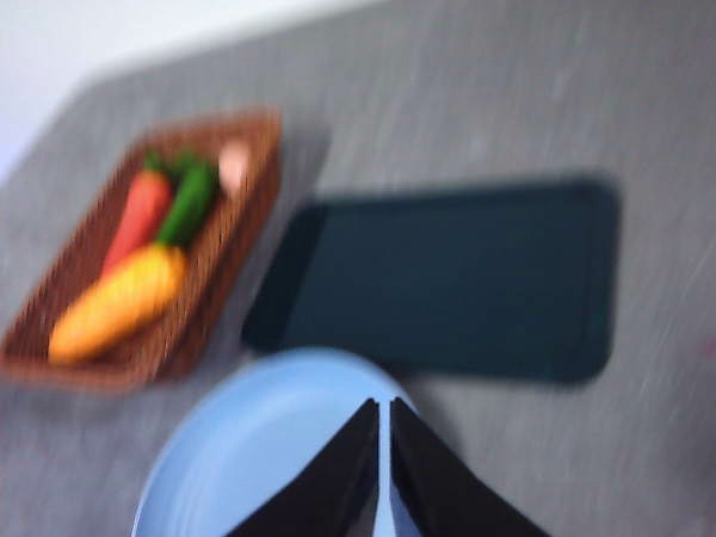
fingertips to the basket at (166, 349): 28.8 cm
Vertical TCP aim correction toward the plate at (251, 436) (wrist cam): down
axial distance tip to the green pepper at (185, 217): 37.8 cm
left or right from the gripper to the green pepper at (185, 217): left
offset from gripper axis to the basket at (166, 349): 14.8 cm left / 10.3 cm down
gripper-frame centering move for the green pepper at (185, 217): 17.9 cm left / 4.9 cm down
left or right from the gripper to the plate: left
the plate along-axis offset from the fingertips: 20.4 cm
